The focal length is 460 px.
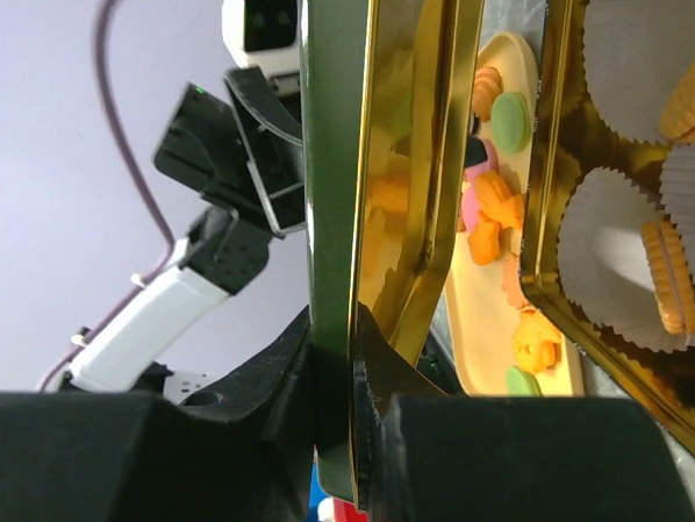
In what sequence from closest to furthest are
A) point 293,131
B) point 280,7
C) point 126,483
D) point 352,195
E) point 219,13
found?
point 126,483, point 352,195, point 293,131, point 280,7, point 219,13

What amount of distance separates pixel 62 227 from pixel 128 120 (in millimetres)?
203

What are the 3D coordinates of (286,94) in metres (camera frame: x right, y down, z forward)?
(-0.040, -0.108, 0.296)

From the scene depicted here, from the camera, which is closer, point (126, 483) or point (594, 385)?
point (126, 483)

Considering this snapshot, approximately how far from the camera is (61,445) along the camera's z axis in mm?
31

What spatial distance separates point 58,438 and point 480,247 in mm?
374

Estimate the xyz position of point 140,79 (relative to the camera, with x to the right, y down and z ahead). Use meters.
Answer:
(-0.294, -0.257, 0.644)

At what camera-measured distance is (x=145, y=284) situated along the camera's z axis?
43.0 centimetres

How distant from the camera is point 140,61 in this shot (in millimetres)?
634

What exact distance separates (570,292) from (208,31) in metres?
0.604

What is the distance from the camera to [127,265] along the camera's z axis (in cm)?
75.3

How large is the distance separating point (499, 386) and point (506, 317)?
0.079 metres

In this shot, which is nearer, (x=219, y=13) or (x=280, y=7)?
(x=280, y=7)

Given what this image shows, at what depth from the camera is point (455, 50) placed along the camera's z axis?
0.203m

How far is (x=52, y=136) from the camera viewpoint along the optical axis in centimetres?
65.5

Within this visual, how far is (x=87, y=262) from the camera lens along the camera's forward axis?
2.426 feet

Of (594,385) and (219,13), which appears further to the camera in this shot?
(219,13)

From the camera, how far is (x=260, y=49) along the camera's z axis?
291 mm

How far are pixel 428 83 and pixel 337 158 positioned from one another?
115 millimetres

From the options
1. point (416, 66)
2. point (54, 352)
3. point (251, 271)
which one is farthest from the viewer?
point (54, 352)

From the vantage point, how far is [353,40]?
0.260 feet

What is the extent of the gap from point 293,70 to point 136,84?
44.8 centimetres

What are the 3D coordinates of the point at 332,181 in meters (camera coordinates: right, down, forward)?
(-0.003, -0.016, 0.091)
